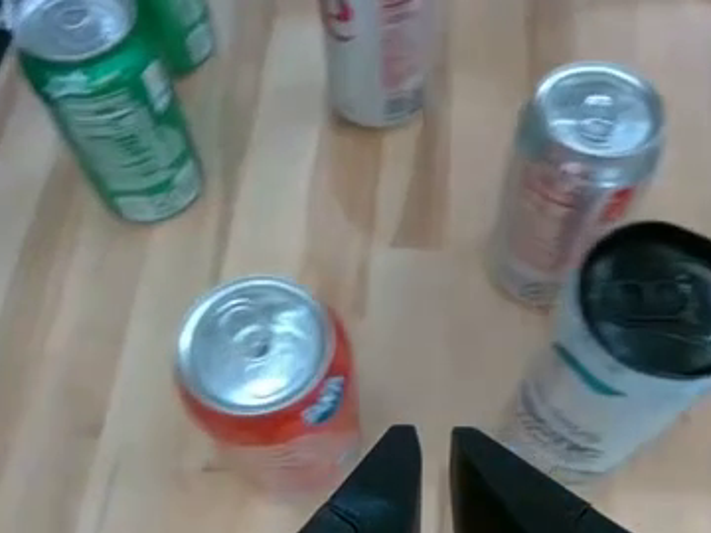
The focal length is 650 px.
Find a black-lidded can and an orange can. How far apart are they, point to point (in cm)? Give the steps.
Black-lidded can: pixel (656, 306), depth ≈ 19.0 cm
Orange can: pixel (265, 368), depth ≈ 22.1 cm
Offset in the image plane ≈ 12.3 cm
Depth offset = 22.1 - 19.0 = 3.1 cm
Straight-line distance = √(offset in the image plane² + depth offset²) = √(12.3² + 3.1²) = 12.7 cm
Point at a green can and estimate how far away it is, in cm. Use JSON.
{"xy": [186, 30], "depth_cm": 41.1}
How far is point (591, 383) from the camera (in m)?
0.20
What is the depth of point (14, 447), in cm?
33.3
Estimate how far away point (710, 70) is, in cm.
44.1
